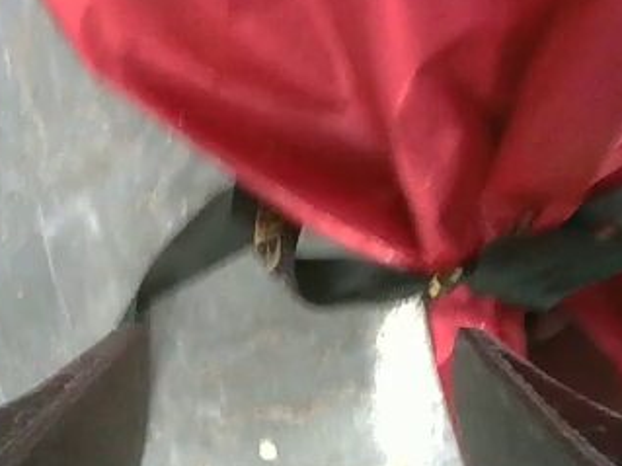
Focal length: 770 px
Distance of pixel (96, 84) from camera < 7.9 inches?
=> No
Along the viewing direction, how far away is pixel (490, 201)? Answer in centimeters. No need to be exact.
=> 20
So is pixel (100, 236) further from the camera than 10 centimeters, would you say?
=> Yes
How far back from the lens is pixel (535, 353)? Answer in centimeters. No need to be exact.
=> 20
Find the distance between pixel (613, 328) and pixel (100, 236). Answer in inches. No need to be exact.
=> 8
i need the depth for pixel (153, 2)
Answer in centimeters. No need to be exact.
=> 22
